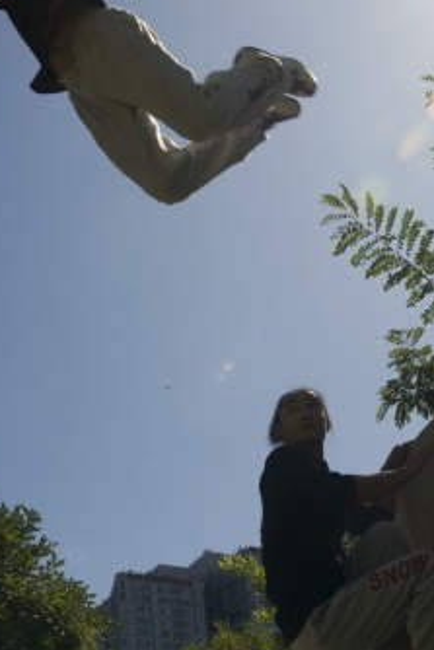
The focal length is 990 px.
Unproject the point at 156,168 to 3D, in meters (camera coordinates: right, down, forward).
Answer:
(-0.29, -0.74, 4.65)

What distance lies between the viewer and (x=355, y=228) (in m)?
5.55

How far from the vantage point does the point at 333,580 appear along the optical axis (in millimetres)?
4065

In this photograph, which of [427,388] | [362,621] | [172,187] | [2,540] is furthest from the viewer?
[2,540]

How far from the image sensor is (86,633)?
1016 inches

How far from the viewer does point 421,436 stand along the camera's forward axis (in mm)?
4451

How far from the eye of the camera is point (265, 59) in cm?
497

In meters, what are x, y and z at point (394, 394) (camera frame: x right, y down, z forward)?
(1.05, 0.41, 5.94)

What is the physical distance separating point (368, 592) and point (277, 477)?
60cm

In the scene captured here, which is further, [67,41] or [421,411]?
[421,411]

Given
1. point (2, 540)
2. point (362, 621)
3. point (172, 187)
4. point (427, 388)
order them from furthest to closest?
point (2, 540)
point (427, 388)
point (172, 187)
point (362, 621)

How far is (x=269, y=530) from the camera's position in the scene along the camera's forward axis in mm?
4206

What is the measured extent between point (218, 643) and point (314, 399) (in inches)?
690

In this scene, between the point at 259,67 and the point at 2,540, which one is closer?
the point at 259,67

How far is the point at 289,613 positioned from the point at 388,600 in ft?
1.47

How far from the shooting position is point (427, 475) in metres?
4.40

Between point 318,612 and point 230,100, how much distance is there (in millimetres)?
2294

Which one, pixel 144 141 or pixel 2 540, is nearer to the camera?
pixel 144 141

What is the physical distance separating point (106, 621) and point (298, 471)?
2477 cm

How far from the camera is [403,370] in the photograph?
234 inches

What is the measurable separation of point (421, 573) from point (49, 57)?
9.55 feet

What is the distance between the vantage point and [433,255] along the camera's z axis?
538cm

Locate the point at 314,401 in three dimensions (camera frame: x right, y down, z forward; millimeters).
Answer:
(449, 355, 4596)
